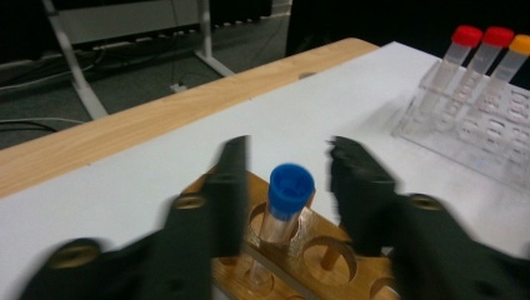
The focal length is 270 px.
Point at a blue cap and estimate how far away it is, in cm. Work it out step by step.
Location: (291, 185)
Endpoints: (291, 164), (291, 215)
Apparent size = 215 - 164 = 51 px
Physical size ~ 1.9 cm
Distance from the camera = focal length * physical size / apparent size = 270 * 1.9 / 51 = 10.1 cm
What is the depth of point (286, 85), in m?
0.400
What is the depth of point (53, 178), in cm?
24.1
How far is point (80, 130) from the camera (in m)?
0.320
